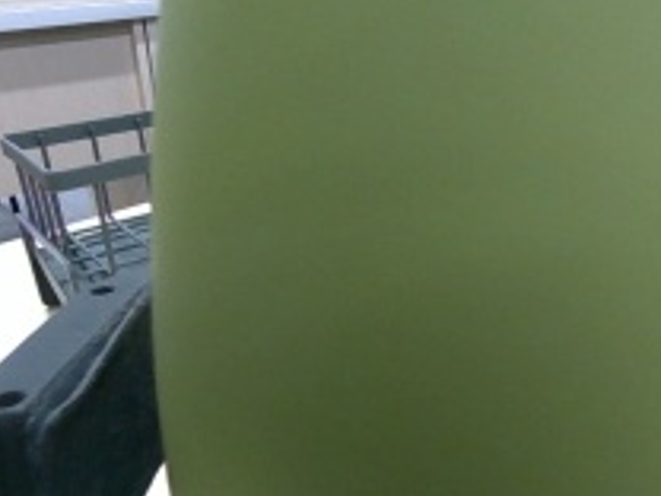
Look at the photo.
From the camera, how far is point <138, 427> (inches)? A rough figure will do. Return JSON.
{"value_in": 3}
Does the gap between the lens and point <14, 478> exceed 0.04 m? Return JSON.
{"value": true}
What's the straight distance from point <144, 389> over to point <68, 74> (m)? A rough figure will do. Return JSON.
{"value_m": 1.66}
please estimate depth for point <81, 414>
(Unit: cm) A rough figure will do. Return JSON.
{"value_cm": 7}
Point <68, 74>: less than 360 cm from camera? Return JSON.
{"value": true}
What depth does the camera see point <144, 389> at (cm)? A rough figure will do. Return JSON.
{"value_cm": 9}
